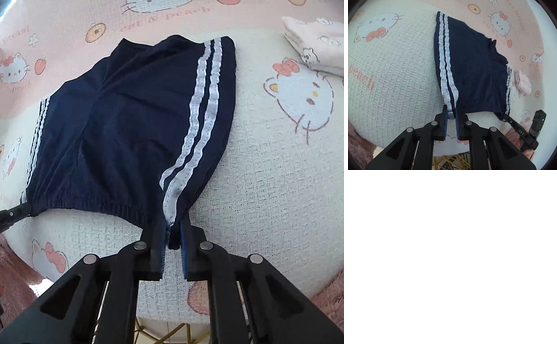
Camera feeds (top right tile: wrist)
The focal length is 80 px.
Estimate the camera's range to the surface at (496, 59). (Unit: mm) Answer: 249 mm
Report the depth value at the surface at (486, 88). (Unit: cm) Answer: 19.2 cm
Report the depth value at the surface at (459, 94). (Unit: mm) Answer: 151 mm
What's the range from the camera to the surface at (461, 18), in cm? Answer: 21.0 cm
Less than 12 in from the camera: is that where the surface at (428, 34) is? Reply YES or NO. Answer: YES
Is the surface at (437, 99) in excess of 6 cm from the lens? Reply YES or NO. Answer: YES
